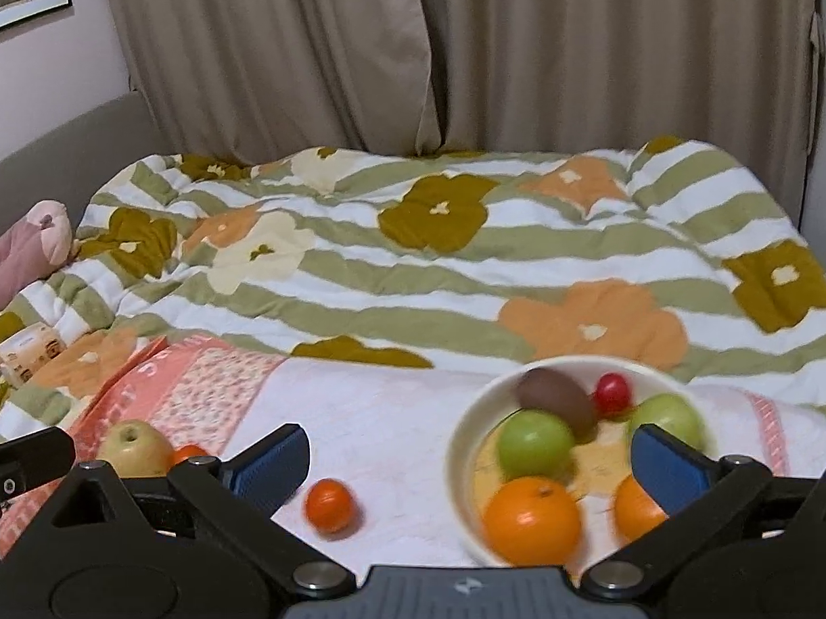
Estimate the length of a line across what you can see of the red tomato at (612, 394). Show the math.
True size: about 3.4 cm
Opposite edges: (612, 373), (612, 416)
Size in pixels = 416 - 373 = 43 px
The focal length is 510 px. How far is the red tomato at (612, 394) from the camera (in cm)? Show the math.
Depth = focal length * true size / size in pixels = 510 * 3.4 / 43 = 40.3 cm
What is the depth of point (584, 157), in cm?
121.8
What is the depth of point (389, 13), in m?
1.05
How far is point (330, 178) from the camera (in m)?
1.32
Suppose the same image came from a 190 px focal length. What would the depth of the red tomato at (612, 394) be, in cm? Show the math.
Depth = focal length * true size / size in pixels = 190 * 3.4 / 43 = 15.0 cm
